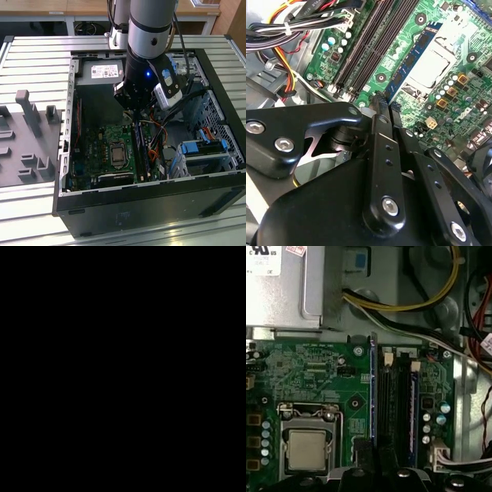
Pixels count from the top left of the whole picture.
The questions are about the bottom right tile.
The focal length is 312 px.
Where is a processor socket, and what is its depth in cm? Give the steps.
Pixel: (305, 448)
Endpoints: (280, 441), (341, 439)
Size in pixels = √((341 - 280)² + (441 - 439)²) = 61 px
Physical size ≈ 4.9 cm
Depth = focal length × physical size / size in pixels = 312 × 4.9 / 61 = 25.1 cm
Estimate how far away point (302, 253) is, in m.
0.116
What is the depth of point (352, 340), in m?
0.263
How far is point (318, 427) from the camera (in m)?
0.250
